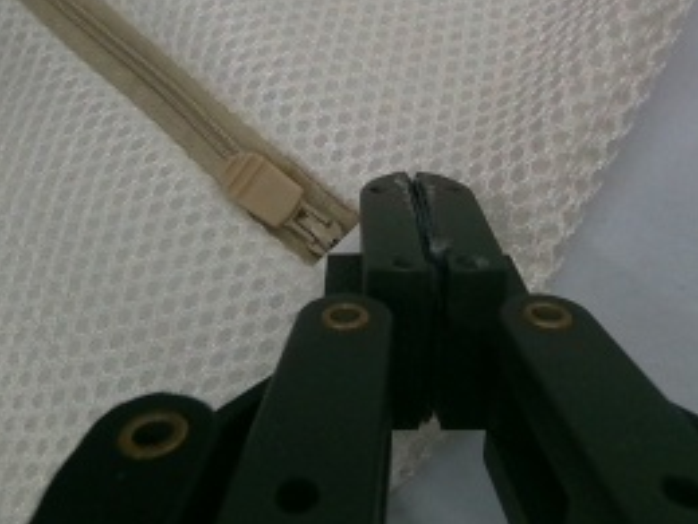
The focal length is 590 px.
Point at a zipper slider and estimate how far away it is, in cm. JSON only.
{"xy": [261, 189], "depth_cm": 9.8}
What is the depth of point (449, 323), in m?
0.073
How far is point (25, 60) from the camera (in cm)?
12.1
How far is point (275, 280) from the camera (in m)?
0.094
